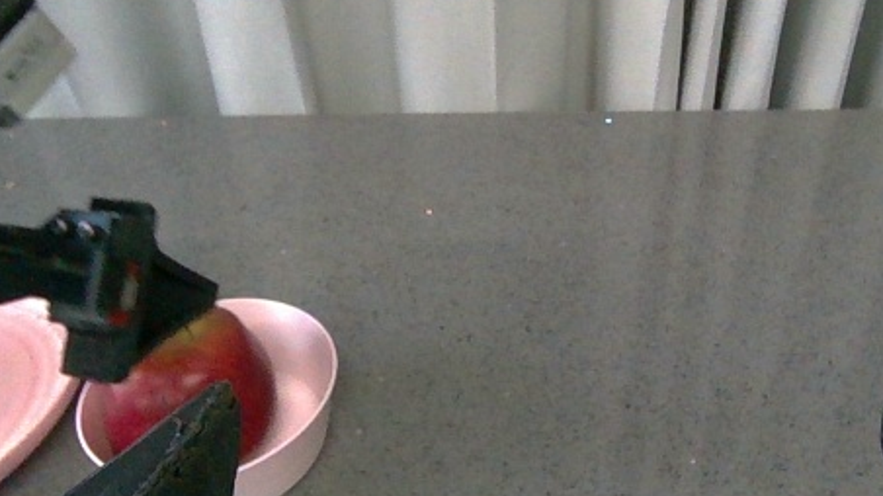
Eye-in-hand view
With respect to the fingers, the apple is located on the left.
The gap between the jaw tips and the bowl seen at (297,346) is about 0.338 meters.
The remaining forward travel before the fingers are even with the apple is 0.204 meters.
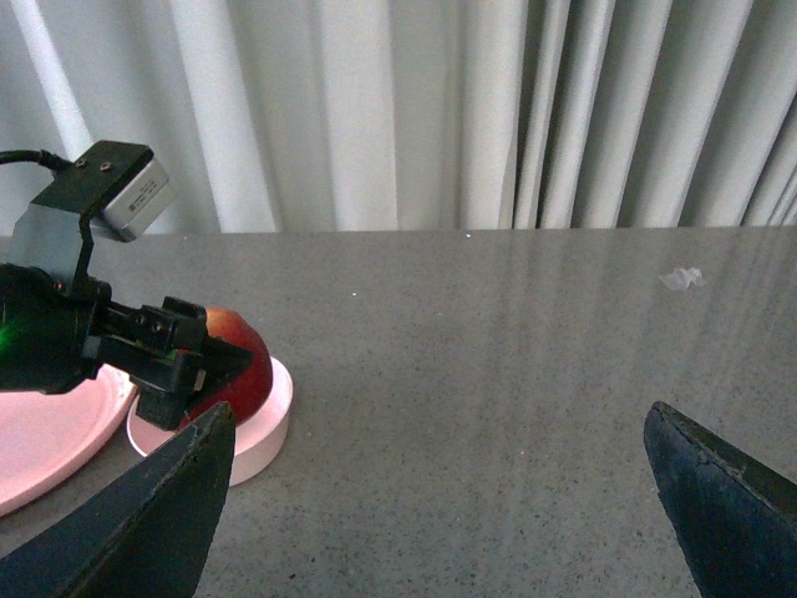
With respect to the fingers, the plate seen at (51,432) is located on the left.
The gap between the jaw tips and the apple is about 0.256 meters.
The remaining forward travel before the fingers are even with the plate seen at (51,432) is 0.219 meters.
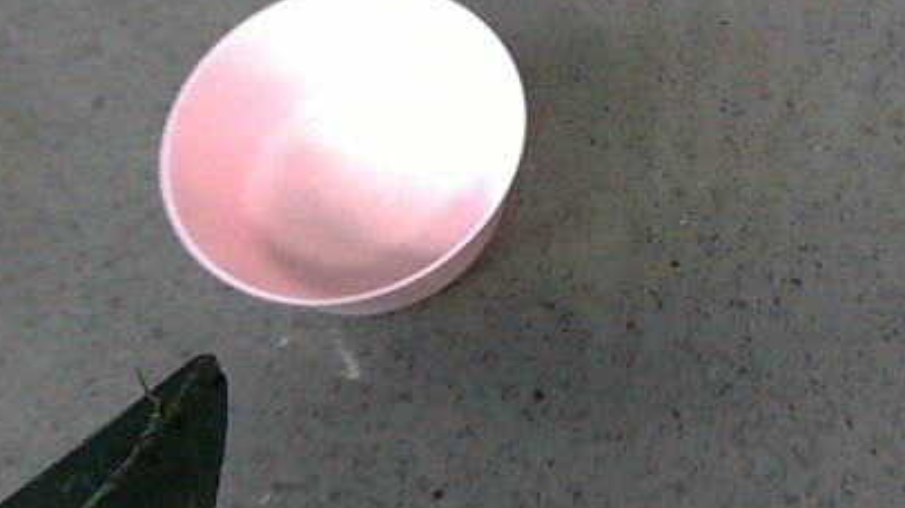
With respect to the fingers, the bowl seen at (344,139) is located on the left.
The remaining forward travel before the fingers are even with the bowl seen at (344,139) is 0.222 meters.
